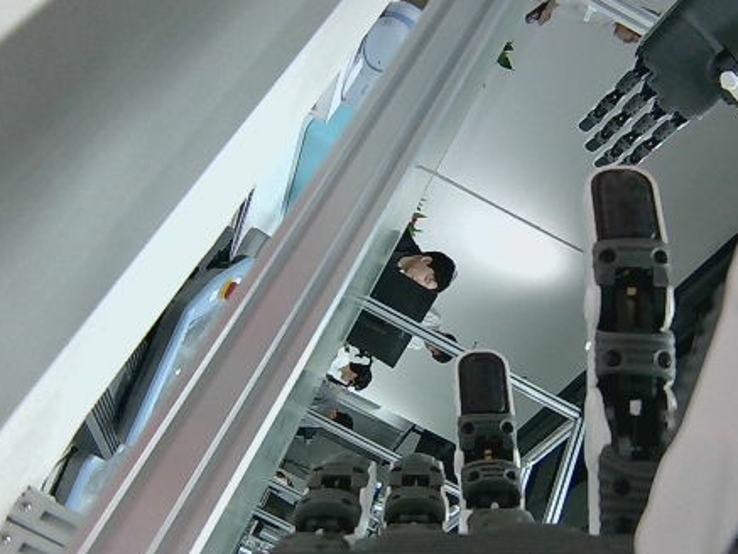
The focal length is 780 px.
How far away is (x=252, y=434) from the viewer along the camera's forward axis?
1.193ft

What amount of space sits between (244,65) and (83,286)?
0.266 m

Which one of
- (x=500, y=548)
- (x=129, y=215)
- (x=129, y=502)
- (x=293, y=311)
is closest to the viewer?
(x=500, y=548)

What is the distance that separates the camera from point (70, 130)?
21.75 inches

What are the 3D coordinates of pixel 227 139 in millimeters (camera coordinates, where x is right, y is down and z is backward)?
(-149, -145, -860)

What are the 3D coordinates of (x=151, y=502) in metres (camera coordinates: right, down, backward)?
(-0.093, 0.096, -0.337)

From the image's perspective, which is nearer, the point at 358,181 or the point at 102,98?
the point at 358,181

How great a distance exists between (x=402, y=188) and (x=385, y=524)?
11.99 inches

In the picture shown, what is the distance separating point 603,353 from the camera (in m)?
0.169

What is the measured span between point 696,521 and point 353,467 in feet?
0.480

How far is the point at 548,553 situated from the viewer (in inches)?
3.36

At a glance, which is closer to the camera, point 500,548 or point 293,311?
point 500,548

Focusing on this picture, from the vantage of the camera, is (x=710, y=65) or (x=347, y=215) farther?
(x=710, y=65)

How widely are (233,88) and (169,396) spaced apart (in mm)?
493

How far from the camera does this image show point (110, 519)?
334 mm

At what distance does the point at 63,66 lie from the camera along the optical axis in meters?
0.506

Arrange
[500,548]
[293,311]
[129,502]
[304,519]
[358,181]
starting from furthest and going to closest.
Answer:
1. [358,181]
2. [293,311]
3. [129,502]
4. [304,519]
5. [500,548]

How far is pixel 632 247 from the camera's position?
17.8 centimetres

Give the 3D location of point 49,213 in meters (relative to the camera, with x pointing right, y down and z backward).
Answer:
(-0.224, -0.044, -0.578)

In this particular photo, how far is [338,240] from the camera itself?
0.420 meters

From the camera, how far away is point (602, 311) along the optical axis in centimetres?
17.5

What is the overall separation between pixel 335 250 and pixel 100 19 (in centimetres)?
23.3

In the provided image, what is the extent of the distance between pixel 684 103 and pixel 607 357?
0.813 m
